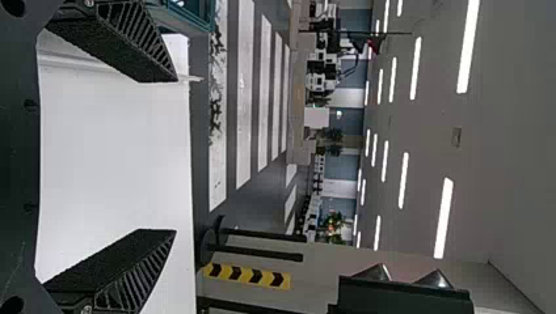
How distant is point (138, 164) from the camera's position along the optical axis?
496mm

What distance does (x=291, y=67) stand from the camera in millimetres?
6577

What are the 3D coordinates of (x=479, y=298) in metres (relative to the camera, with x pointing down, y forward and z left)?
(1.147, 2.245, -1.603)

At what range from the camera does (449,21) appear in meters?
4.370

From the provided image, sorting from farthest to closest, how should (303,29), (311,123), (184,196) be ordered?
(311,123)
(303,29)
(184,196)

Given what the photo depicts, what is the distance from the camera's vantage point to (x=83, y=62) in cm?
34.2

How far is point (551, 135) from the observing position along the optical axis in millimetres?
2156

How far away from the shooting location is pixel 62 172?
1.173 ft

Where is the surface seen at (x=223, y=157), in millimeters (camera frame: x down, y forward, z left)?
(20, 2890, 553)

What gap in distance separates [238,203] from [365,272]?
190.0 centimetres

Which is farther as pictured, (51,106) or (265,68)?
(265,68)

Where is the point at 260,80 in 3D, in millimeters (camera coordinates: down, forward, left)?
(-1076, 4055, 255)

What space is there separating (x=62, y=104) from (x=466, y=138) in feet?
13.440

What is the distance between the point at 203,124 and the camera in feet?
7.877

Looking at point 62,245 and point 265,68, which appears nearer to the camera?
point 62,245

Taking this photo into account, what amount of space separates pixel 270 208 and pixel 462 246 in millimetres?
3086

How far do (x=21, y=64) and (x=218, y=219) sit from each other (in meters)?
2.872

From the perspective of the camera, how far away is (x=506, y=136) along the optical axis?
2.684 m

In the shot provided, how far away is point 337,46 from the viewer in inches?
379.78

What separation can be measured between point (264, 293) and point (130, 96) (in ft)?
7.950

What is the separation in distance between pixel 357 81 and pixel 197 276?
13231mm

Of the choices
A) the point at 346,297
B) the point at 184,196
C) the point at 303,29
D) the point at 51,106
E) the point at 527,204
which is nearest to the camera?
the point at 51,106

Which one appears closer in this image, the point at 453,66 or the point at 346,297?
the point at 346,297
